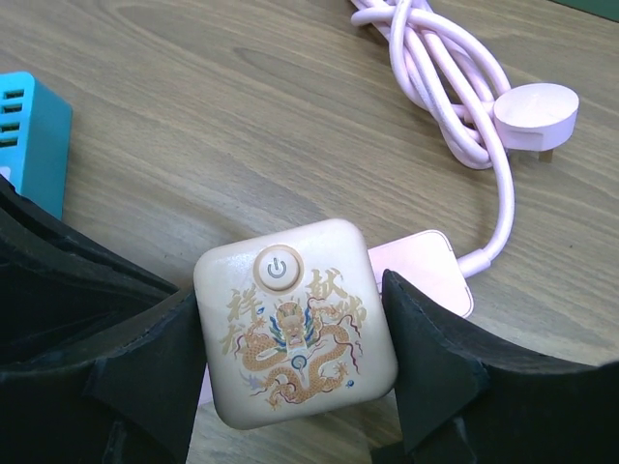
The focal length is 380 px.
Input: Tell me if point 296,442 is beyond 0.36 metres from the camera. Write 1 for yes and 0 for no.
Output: 0
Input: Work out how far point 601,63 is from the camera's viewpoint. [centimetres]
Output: 25.9 centimetres
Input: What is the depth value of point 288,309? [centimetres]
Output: 11.9 centimetres
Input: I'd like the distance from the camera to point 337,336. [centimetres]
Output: 11.9 centimetres
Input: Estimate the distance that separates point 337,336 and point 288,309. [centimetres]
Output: 1.7 centimetres
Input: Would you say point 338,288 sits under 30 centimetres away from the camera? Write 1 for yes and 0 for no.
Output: 1
